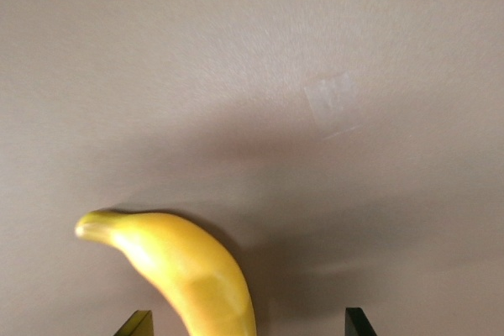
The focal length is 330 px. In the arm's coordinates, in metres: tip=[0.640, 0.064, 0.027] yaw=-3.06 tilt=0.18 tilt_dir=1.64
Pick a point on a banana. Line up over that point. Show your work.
Banana: pixel (170, 250)
Going straight down, the gripper lands at: (253, 294)
Gap right in the picture ≈ -0.042 m
Gap up in the picture ≈ 0.031 m
Picture right, in the arm's axes = (cos(yaw), sin(yaw)) = (cos(-3.06), sin(-3.06)) = (-0.997, -0.082)
Picture up, in the arm's axes = (-sin(yaw), cos(yaw)) = (0.082, -0.997)
Move = gap right · picture right + gap up · picture up = -0.042 · (-0.997, -0.082) + 0.031 · (0.082, -0.997) = (0.044, -0.027) m
New position = tip + move = (0.640, 0.064) + (0.044, -0.027) = (0.684, 0.037) m
Length of the move = √(0.044² + (-0.027)²) = 0.052 m
Lined up before the move (within 0.02 m)? 0.052 ≥ 0.02, so no
